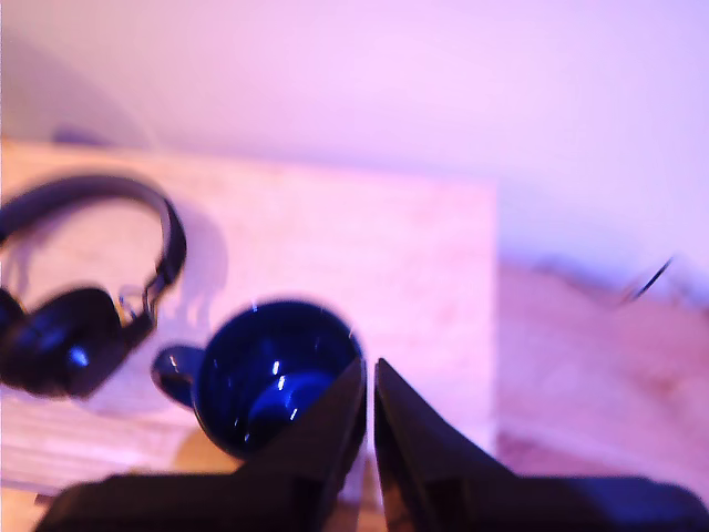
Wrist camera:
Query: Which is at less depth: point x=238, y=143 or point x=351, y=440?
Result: point x=351, y=440
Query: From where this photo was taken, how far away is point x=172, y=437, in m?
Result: 0.326
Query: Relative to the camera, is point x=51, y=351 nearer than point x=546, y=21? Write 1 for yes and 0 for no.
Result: 1
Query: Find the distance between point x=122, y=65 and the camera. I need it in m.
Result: 0.509
